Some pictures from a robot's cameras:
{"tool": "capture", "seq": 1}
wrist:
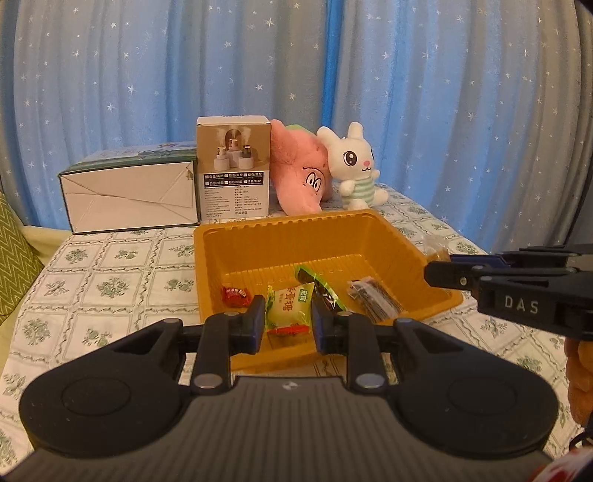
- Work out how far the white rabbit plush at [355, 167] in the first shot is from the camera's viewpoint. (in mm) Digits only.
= 510
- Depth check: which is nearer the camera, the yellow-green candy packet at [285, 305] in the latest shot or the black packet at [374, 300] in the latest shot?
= yellow-green candy packet
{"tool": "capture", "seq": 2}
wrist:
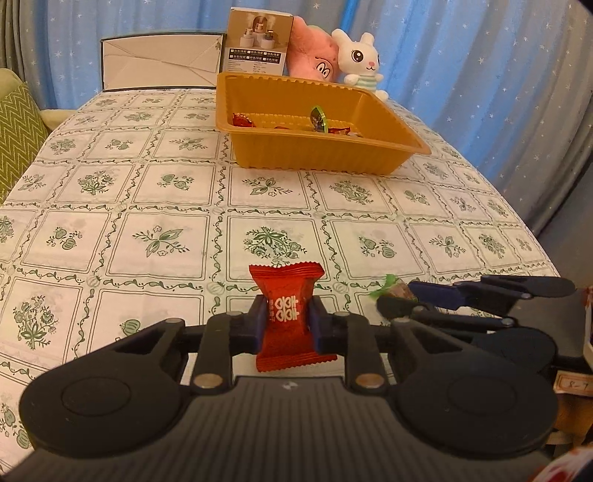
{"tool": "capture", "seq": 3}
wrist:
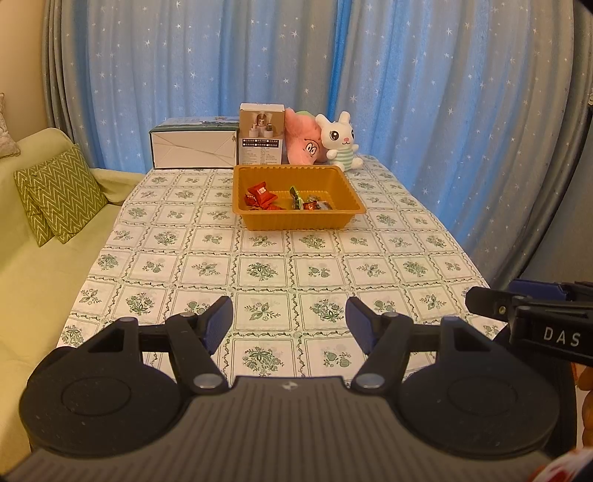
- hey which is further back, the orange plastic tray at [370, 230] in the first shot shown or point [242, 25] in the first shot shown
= point [242, 25] in the first shot shown
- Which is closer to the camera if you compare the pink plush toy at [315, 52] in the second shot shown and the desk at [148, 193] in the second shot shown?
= desk
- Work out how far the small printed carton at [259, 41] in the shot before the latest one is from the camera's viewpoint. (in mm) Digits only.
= 469
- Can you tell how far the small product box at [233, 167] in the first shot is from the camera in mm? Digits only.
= 476
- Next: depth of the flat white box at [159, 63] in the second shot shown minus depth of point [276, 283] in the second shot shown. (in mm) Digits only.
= 294
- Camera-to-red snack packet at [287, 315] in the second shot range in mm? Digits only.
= 135
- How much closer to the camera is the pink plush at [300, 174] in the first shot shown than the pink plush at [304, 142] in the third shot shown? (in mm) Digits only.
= 291
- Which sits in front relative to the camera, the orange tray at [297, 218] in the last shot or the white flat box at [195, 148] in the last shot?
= orange tray
